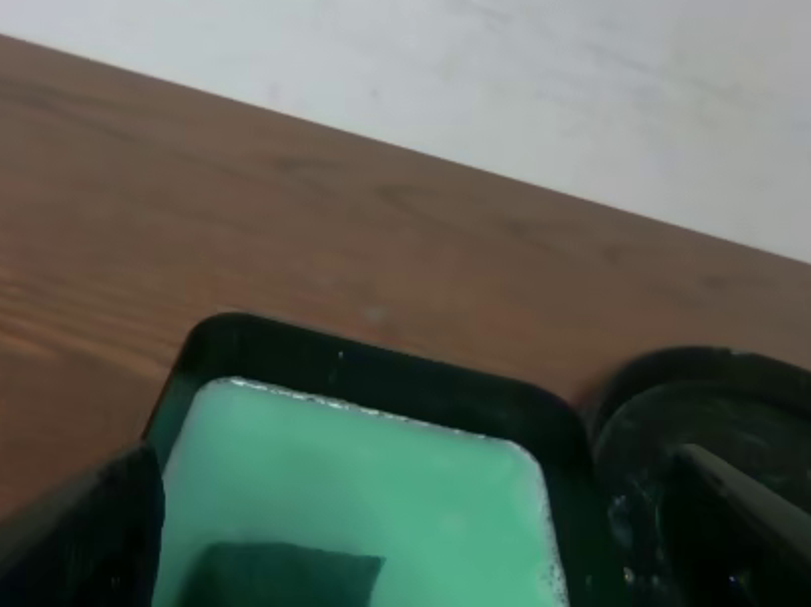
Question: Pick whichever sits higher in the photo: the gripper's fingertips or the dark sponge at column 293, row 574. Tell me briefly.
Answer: The gripper's fingertips are higher in the photo.

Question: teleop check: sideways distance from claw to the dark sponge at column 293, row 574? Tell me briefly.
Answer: Estimate: 0.043 m to the left.

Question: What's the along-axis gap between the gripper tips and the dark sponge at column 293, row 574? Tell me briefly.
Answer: Roughly 0.092 m ahead of the tips.

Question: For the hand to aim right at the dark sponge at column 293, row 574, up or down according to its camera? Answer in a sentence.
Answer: Camera frame says down.

